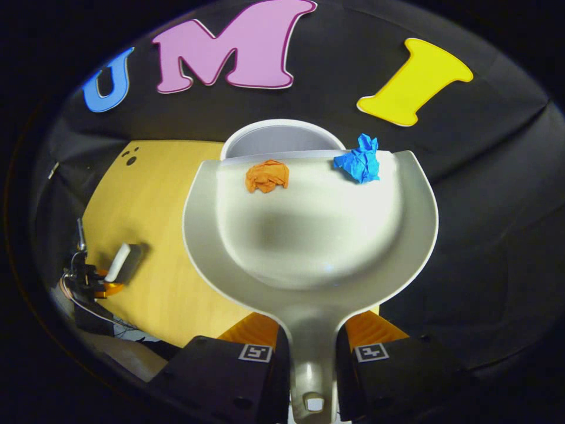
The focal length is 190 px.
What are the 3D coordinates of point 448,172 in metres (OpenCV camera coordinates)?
(0.549, -0.161, 0.437)

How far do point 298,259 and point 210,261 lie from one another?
76mm

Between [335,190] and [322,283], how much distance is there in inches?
3.86

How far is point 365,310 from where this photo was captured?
97 mm

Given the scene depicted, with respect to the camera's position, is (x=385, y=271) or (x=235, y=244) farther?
(x=235, y=244)

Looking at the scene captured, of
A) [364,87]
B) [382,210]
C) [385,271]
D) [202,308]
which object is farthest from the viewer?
[202,308]

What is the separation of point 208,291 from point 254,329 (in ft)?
1.181

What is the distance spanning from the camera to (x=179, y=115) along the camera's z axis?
0.438 metres

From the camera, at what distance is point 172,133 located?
1.819 ft

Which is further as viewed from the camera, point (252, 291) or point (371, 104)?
point (371, 104)

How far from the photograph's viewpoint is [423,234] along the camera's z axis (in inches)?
4.74

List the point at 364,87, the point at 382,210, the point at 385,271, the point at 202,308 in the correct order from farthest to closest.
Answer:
1. the point at 202,308
2. the point at 364,87
3. the point at 382,210
4. the point at 385,271

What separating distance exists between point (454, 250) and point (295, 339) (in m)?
0.705

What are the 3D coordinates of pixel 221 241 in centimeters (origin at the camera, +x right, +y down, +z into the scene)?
(-6.0, 3.2, 17.6)

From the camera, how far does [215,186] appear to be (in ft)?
0.653

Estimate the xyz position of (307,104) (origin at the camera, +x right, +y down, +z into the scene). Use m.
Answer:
(0.047, -0.282, 0.368)

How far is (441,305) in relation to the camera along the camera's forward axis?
45.0cm

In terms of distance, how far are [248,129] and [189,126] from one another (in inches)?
13.05

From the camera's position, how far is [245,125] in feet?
1.569

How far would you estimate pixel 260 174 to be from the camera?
0.613ft

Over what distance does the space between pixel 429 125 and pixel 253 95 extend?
429 millimetres

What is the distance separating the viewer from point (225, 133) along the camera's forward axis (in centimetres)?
53.4

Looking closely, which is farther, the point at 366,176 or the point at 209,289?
the point at 209,289
